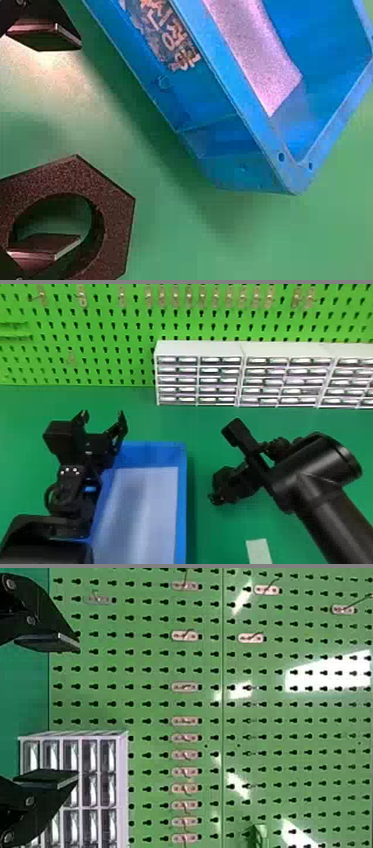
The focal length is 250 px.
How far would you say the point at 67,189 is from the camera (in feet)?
0.513

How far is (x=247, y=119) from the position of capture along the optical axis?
163mm

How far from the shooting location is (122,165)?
0.736 ft

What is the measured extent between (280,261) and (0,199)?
0.299m

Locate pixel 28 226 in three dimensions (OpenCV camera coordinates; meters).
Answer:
(-0.113, 0.062, 0.185)

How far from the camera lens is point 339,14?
27.4 cm

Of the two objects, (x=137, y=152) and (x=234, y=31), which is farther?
(x=234, y=31)

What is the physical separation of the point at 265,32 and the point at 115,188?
27.6 cm

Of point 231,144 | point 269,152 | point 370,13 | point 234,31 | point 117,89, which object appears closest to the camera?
point 269,152

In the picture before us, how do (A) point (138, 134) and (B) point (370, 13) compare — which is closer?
(A) point (138, 134)

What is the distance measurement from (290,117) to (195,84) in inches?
5.04

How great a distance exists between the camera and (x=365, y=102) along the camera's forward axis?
1.527 ft

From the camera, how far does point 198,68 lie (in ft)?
0.623

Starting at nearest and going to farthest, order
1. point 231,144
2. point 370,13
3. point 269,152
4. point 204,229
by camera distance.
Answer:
1. point 269,152
2. point 231,144
3. point 204,229
4. point 370,13

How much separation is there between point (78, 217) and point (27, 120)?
83 mm

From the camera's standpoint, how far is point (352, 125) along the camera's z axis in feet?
1.412

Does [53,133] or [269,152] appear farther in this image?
[53,133]

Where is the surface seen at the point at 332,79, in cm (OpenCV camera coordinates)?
(17.6, -7.3, 29.1)

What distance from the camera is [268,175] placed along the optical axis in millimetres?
190

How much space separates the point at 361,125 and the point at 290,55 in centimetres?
23.1

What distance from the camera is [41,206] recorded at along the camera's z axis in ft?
0.627

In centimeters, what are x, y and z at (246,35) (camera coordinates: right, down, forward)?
(7.4, -12.9, 30.6)

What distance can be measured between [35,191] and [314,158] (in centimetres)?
19.6
